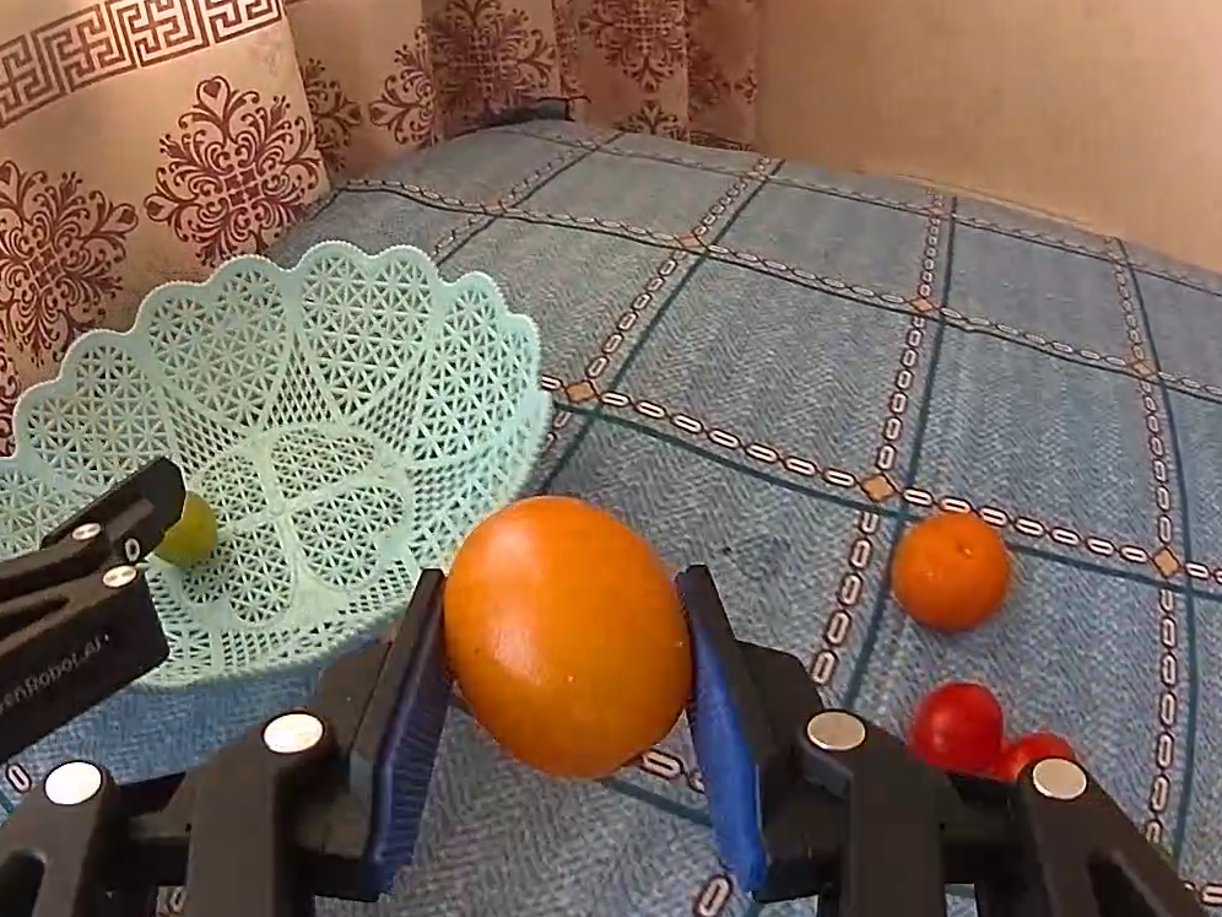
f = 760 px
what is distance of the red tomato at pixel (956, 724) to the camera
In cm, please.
approximately 17.4 cm
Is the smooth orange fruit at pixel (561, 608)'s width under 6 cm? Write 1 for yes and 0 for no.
1
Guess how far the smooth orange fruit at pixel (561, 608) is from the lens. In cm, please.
approximately 9.8 cm
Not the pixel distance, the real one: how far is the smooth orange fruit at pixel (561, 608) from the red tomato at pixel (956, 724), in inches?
approximately 5.7 in
